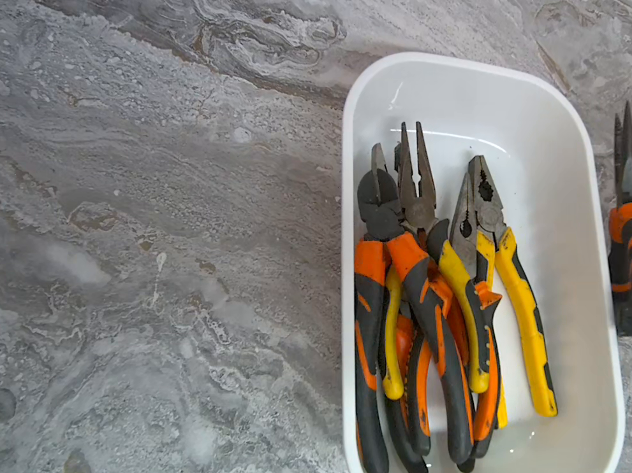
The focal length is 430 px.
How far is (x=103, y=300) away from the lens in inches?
10.59

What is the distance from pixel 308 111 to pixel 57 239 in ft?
0.517

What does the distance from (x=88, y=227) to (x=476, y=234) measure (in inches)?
8.89

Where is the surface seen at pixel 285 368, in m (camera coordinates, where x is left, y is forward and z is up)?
(0.015, 0.266, -0.074)

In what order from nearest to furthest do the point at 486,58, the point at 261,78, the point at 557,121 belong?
the point at 557,121 < the point at 261,78 < the point at 486,58

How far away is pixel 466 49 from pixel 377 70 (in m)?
0.130

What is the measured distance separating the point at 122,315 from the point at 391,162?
0.589 feet

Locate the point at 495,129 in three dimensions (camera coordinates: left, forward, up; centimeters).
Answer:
(-13.1, 29.3, 7.4)

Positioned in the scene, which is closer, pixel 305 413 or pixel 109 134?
pixel 305 413

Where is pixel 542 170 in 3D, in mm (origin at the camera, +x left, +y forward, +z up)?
(-162, 280, 45)

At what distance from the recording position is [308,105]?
1.000 ft

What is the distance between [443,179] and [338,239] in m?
0.086

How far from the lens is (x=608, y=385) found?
0.700 feet

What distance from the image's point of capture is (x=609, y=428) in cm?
21.0

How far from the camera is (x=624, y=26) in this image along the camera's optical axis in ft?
1.147

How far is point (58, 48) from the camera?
0.300 m

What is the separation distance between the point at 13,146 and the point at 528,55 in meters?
0.352

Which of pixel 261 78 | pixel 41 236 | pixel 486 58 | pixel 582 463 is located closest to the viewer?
pixel 582 463

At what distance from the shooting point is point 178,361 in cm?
26.3

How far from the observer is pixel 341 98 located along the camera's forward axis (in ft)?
1.009

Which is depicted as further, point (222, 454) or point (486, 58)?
point (486, 58)

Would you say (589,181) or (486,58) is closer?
(589,181)

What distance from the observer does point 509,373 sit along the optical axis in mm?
273
